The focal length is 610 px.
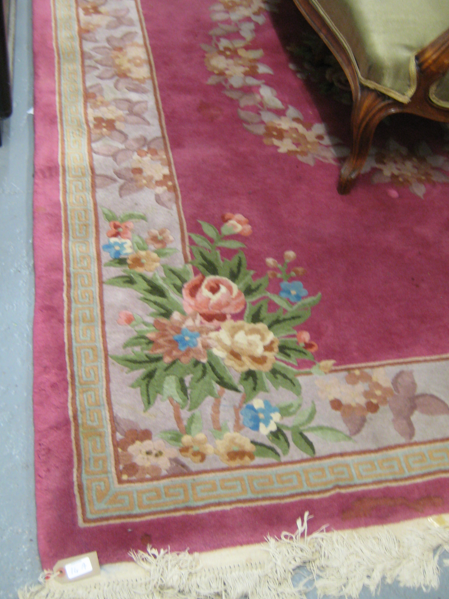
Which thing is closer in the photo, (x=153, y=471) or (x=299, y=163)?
(x=153, y=471)

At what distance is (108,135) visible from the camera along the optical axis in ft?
5.53

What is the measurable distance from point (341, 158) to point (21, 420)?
1104mm

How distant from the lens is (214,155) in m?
1.67

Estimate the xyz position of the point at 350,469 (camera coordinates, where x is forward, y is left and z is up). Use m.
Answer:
(1.19, -0.25, -0.33)

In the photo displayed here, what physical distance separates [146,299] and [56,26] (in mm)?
1102

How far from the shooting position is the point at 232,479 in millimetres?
1152

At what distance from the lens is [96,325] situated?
4.33 ft

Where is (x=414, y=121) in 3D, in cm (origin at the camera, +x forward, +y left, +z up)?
(188, -60, 56)

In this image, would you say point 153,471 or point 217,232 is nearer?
point 153,471

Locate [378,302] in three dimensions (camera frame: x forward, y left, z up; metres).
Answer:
(1.44, -0.37, -0.01)

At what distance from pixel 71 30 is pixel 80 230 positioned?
85 cm

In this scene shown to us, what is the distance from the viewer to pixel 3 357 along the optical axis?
127 centimetres

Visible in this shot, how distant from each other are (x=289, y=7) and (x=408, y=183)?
914 millimetres

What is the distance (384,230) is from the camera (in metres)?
1.58

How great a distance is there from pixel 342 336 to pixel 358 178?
54 cm

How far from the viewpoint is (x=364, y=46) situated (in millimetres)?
1415

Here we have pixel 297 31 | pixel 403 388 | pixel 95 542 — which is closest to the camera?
pixel 95 542

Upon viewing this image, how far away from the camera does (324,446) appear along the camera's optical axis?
121 cm

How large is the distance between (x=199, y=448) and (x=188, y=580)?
0.23 meters

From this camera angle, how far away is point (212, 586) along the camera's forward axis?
3.43ft

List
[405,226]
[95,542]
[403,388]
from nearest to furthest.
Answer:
[95,542], [403,388], [405,226]
